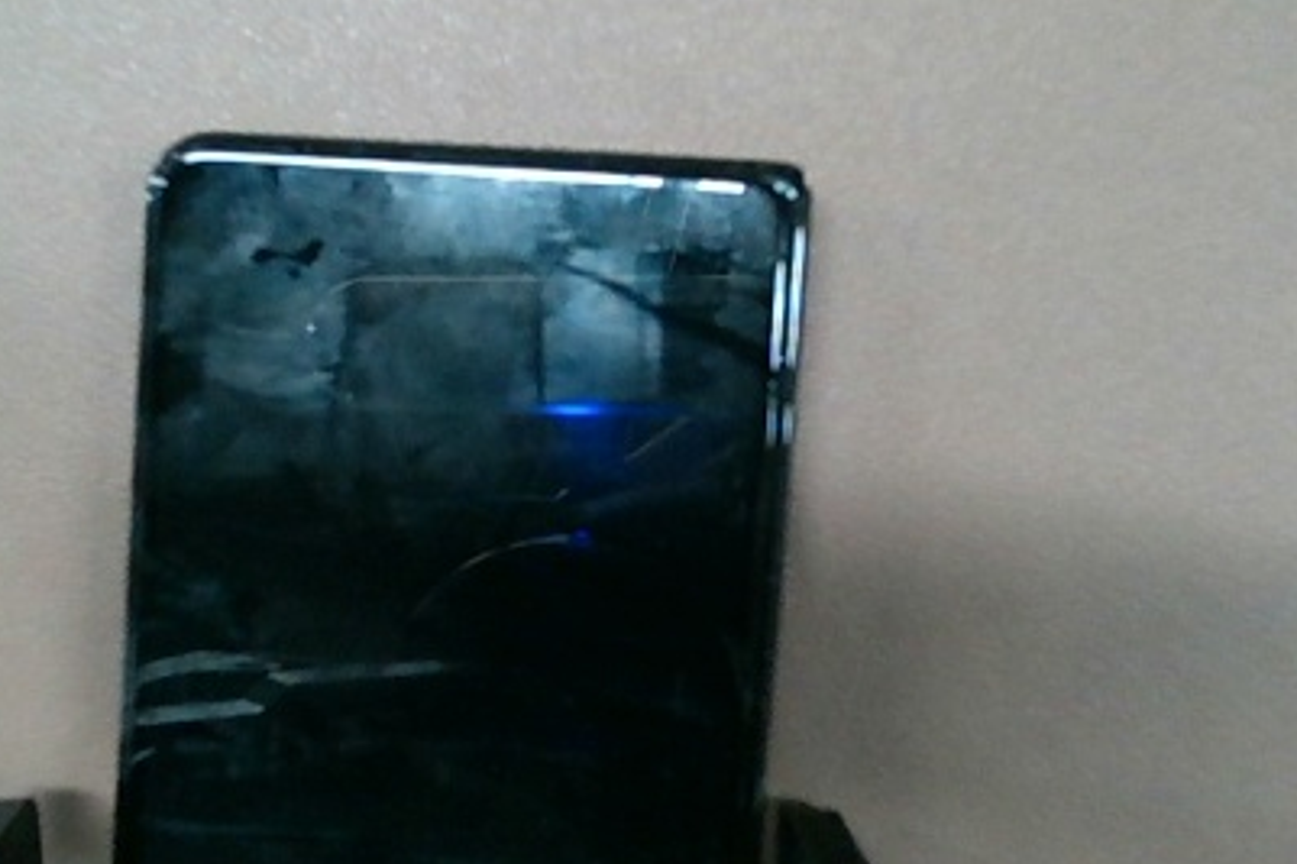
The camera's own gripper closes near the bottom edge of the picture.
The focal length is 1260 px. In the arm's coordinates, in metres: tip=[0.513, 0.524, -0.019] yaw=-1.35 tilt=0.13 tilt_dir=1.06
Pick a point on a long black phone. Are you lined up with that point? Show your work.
Long black phone: at (454, 668)
Going straight down, the gripper lands at: (420, 839)
Gap right in the picture ≈ 0.009 m
Gap up in the picture ≈ 0.031 m
Picture right, in the arm's axes = (cos(yaw), sin(yaw)) = (cos(-1.35), sin(-1.35)) = (0.219, -0.976)
Picture up, in the arm's axes = (-sin(yaw), cos(yaw)) = (0.976, 0.219)
Move = gap right × picture right + gap up × picture up = 0.009 × (0.219, -0.976) + 0.031 × (0.976, 0.219) = (0.032, -0.002) m
Target = tip + move = (0.513, 0.524) + (0.032, -0.002) = (0.545, 0.522) m
Length of the move = √(0.032² + (-0.002)²) = 0.032 m
Lined up (within 0.02 m)? 0.032 ≥ 0.02, so no
